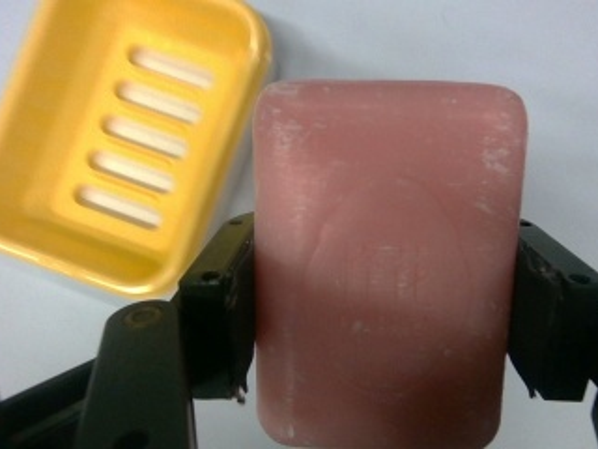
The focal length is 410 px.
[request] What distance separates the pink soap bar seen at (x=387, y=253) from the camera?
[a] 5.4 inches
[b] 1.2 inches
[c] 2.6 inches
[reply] c
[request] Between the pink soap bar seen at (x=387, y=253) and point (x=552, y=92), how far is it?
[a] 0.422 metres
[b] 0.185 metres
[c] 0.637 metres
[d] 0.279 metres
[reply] b
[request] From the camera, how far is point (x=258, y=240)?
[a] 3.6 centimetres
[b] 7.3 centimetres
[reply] b
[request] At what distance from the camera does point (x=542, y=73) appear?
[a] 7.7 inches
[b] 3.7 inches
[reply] a
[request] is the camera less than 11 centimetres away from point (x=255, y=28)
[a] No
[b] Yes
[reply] a
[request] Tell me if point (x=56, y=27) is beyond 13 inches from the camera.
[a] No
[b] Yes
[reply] a
